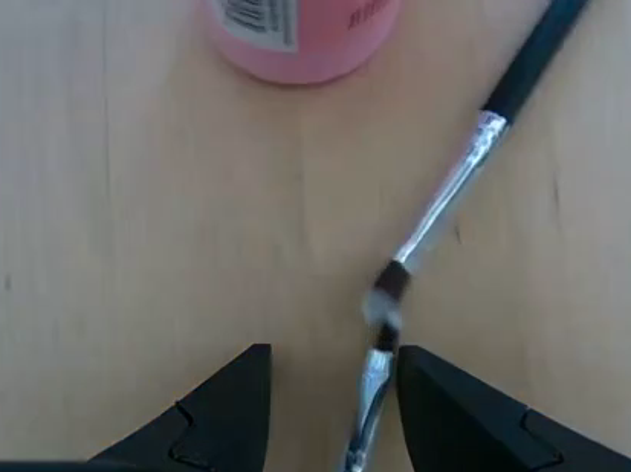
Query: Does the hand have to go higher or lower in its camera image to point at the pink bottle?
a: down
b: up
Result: b
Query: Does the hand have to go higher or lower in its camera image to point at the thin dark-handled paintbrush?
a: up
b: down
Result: b
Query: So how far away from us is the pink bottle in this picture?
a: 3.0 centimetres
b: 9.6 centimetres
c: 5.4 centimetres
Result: b
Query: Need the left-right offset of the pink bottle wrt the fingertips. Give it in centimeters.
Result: 0.8 centimetres left
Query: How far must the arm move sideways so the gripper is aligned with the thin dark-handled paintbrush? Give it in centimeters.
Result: 0.6 centimetres right
